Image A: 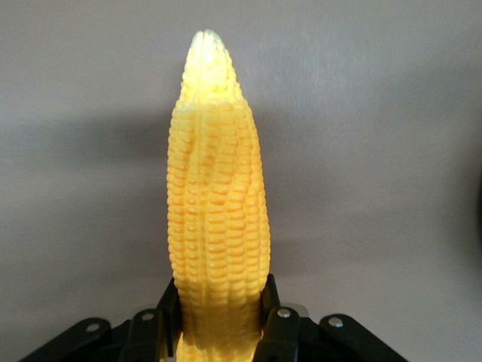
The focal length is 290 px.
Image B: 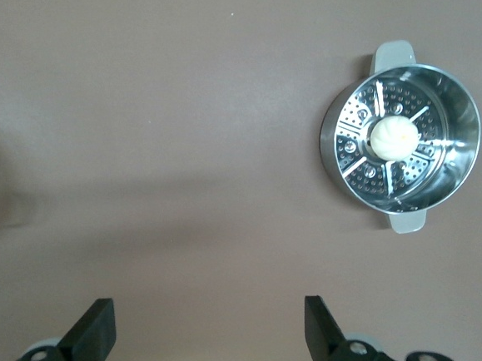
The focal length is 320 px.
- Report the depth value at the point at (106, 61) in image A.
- 152 mm
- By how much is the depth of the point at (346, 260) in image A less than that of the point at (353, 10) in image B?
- 359 mm
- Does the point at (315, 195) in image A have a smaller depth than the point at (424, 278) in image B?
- Yes
